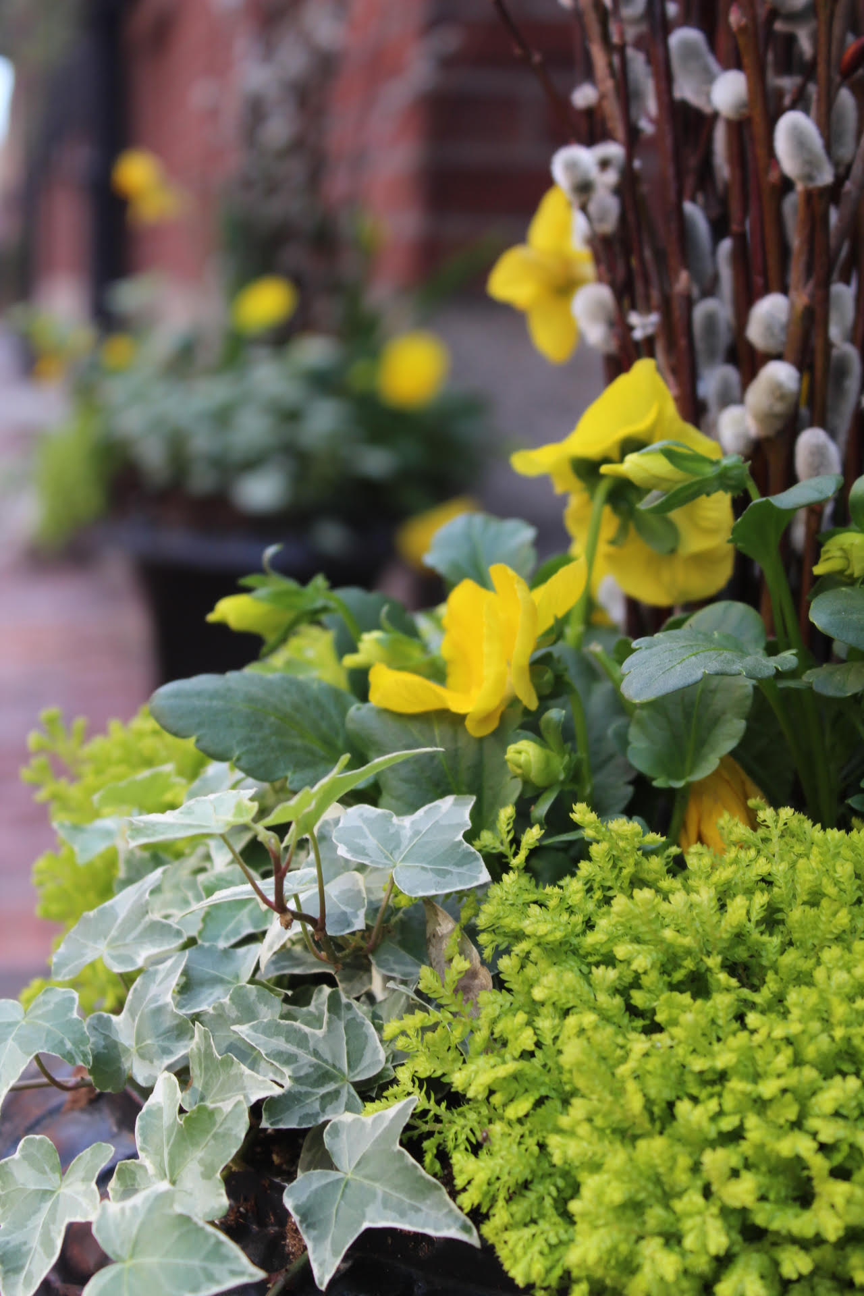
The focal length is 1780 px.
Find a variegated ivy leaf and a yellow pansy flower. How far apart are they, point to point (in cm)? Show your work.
Variegated ivy leaf: at (333, 791), depth ≈ 42.5 cm
Yellow pansy flower: at (607, 445), depth ≈ 49.6 cm
Difference in the image plane ≈ 11.6 cm
Depth difference = 49.6 - 42.5 = 7.1 cm
Distance = sqrt(difference in the image plane^2 + depth difference^2) = sqrt(11.6^2 + 7.1^2) = 13.6 cm
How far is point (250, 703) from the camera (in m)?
0.479
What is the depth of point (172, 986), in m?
0.450
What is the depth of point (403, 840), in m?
0.436
